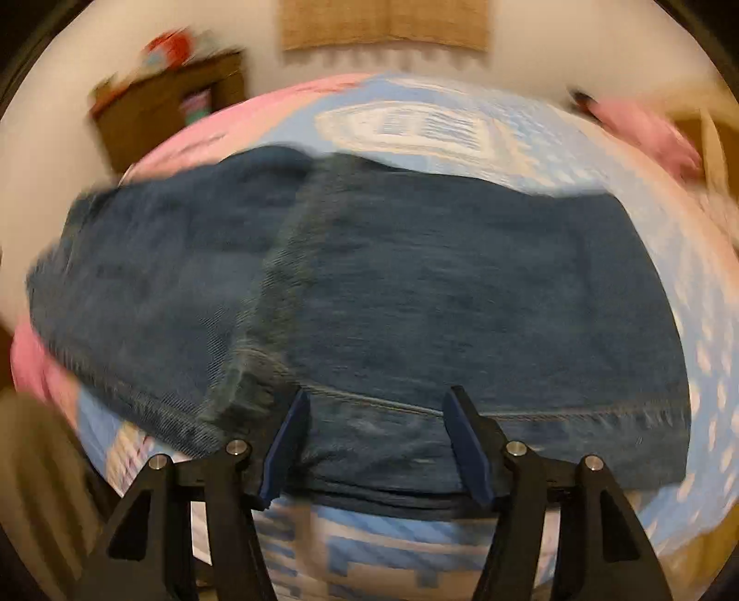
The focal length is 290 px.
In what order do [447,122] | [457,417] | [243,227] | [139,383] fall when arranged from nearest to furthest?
[457,417]
[139,383]
[243,227]
[447,122]

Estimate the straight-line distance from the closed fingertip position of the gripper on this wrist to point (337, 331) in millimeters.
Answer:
36

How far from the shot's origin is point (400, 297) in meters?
0.145

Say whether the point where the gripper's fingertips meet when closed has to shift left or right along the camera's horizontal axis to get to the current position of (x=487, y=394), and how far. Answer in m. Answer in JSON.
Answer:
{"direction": "right", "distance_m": 0.050}

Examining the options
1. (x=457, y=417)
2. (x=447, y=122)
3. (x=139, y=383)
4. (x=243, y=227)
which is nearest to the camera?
(x=457, y=417)

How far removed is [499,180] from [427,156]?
89 mm

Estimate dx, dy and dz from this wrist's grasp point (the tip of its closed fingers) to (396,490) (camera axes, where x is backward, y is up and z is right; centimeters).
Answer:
(3.4, -3.0, 0.9)

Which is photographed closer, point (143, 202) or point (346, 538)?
point (346, 538)

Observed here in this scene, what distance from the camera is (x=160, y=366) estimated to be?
0.126 metres

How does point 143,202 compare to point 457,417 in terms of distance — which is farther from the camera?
point 143,202

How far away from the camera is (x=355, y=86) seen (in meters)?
0.571

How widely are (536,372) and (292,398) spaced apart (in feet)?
0.360

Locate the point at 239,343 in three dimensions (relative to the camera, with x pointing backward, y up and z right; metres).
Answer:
(-0.130, -0.013, -0.066)

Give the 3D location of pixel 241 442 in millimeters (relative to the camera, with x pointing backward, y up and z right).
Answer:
(-70, -36, -38)

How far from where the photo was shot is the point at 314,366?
127mm

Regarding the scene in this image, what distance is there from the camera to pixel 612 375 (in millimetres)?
112

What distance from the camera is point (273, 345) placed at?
5.17 inches

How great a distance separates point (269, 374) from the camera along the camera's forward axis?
119mm

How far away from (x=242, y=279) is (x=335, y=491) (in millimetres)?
124

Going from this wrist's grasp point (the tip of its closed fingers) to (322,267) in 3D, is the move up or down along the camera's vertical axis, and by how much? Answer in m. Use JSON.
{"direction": "up", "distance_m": 0.065}

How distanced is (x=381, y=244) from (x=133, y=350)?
173 millimetres

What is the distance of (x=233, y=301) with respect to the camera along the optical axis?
0.146 metres

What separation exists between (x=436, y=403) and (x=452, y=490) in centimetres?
3.8

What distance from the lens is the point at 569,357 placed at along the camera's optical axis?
12.1 centimetres

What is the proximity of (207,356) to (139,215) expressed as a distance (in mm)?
172

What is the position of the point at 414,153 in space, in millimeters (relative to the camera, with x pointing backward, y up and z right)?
(-293, 195, 50)

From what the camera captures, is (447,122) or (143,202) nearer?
(143,202)
